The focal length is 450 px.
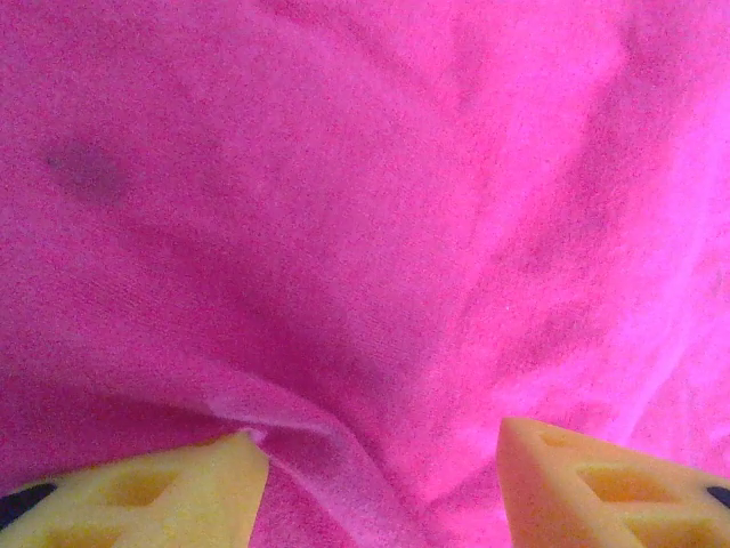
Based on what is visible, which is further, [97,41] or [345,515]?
[345,515]

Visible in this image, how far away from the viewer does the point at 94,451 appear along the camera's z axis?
75 mm

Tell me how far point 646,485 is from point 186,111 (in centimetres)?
9.5

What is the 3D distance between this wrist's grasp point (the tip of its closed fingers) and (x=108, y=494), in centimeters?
4.9

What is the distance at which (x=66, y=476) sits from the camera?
6.7cm

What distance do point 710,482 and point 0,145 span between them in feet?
0.38

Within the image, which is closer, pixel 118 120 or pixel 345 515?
pixel 118 120

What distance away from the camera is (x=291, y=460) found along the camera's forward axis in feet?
0.30

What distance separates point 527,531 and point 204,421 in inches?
2.38

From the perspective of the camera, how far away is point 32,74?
2.58 inches

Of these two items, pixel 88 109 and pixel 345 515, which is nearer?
pixel 88 109

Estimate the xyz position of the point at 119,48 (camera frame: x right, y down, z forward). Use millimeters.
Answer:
(-40, -36, 70)

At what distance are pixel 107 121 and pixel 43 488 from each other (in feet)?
0.18

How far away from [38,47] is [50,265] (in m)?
0.03

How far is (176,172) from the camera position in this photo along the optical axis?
7.6 cm

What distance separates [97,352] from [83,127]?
35 mm

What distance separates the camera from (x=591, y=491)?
62mm

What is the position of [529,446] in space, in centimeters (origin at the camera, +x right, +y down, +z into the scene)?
(2.7, 3.0, 7.6)

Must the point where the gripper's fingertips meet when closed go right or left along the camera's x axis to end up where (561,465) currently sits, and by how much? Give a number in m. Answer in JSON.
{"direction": "right", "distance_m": 0.029}

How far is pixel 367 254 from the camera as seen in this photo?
3.45 inches

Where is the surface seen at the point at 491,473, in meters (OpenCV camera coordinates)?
(0.030, 0.050, 0.112)

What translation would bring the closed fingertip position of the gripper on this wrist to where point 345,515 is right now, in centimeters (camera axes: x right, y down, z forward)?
(-0.7, 1.7, 0.2)

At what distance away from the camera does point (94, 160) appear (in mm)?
70

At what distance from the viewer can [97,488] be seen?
0.212ft
